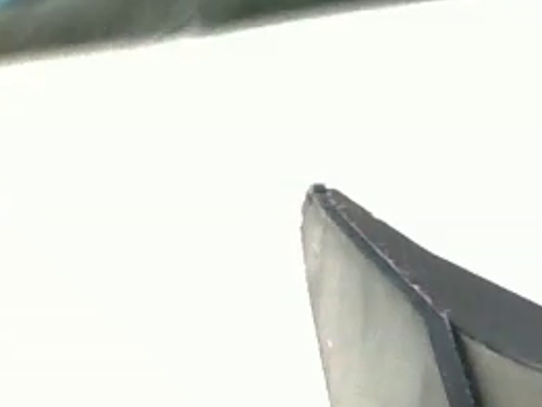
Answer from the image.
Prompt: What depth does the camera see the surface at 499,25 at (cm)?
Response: 31.9 cm

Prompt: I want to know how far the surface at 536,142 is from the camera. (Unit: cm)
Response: 32.1 cm

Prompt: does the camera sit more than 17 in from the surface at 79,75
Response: no

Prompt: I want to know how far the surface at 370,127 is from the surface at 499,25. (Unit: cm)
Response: 6.2 cm

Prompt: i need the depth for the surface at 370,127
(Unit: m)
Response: 0.317 m

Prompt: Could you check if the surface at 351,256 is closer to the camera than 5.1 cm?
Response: no

